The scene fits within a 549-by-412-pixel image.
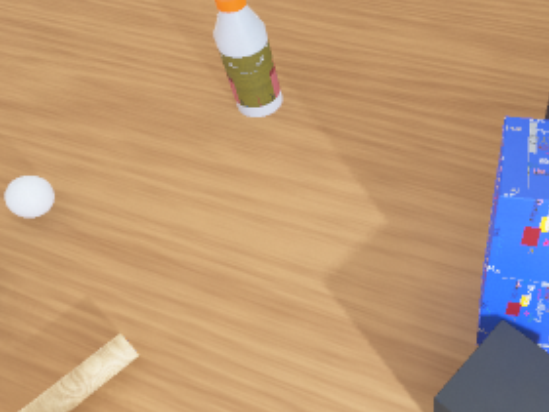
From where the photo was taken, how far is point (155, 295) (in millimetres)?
574

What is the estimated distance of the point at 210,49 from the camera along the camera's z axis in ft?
2.604

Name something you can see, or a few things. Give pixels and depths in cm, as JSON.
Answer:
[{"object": "box", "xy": [510, 409], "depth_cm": 38.0}, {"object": "bottle", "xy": [245, 53], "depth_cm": 62.7}]

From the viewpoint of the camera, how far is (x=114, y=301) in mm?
580

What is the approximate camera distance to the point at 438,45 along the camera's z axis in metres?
0.717
